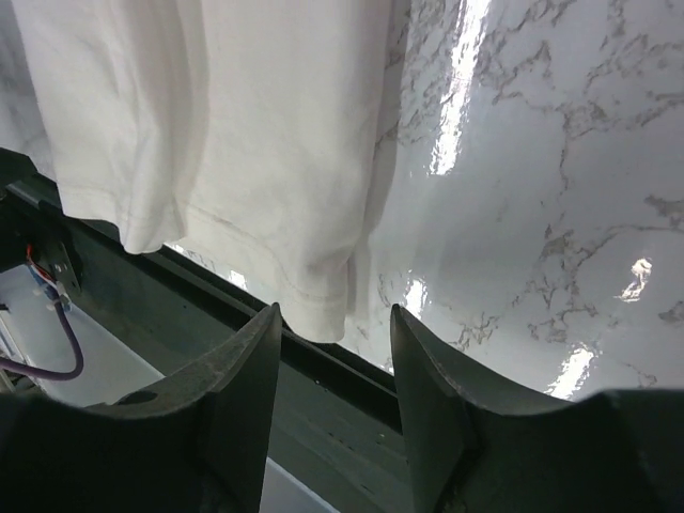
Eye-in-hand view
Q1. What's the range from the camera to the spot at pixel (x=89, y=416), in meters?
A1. 0.042 m

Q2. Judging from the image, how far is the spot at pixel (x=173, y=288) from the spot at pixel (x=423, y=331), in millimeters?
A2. 224 mm

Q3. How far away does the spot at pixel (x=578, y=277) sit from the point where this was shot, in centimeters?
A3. 12.5 cm

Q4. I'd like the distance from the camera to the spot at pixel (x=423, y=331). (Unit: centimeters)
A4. 11.7 cm

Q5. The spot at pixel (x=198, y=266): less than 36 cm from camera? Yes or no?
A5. Yes

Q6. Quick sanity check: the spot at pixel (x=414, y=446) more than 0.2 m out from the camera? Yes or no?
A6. No

